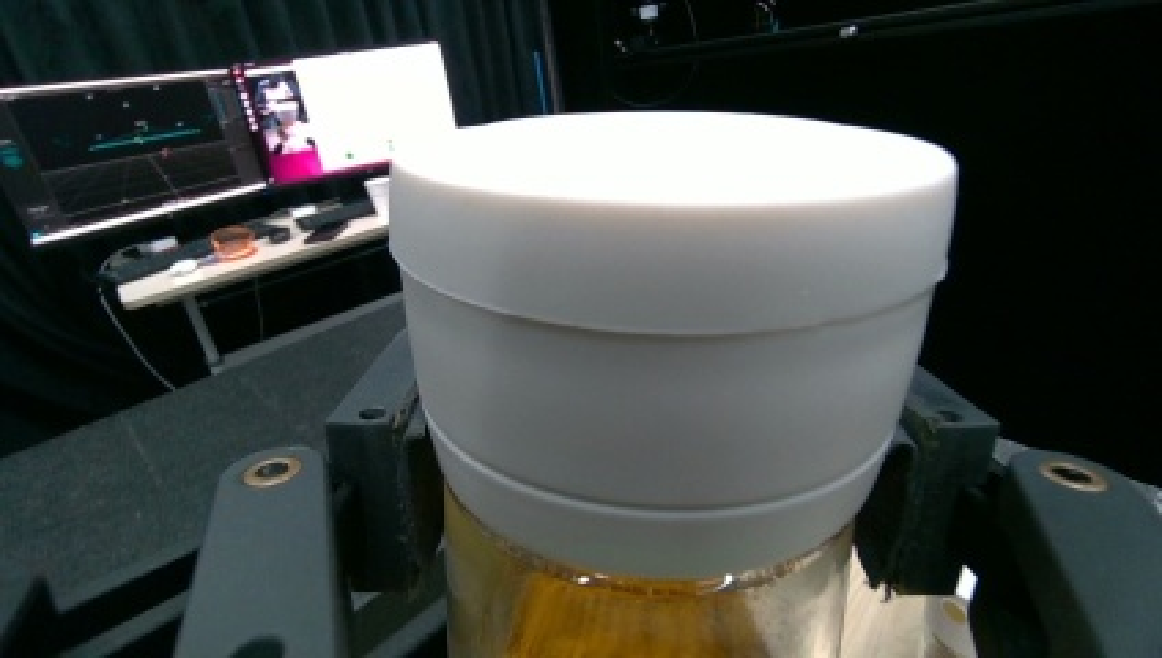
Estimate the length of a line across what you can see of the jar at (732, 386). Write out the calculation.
True span ≈ 5.2 cm
Edges: (423, 397), (908, 381)
Apparent span = √((908 − 423)² + (397 − 381)²) = 485 px
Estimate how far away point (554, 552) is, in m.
0.063
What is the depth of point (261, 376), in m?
0.264
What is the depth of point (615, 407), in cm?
5.3
